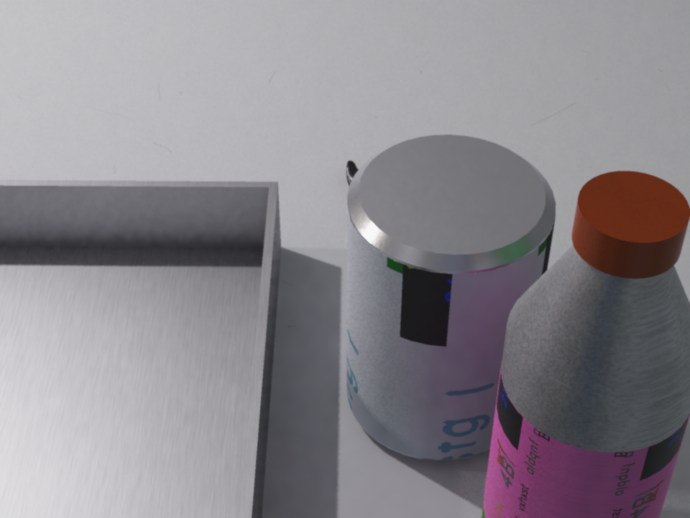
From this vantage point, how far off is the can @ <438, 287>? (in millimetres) About 410 mm.
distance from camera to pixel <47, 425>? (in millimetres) Its depth is about 488 mm.
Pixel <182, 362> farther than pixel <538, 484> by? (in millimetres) 138 mm farther.
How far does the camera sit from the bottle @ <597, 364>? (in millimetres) It's roughly 339 mm from the lens.
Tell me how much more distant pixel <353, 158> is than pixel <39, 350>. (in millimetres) Looks like 101 mm.
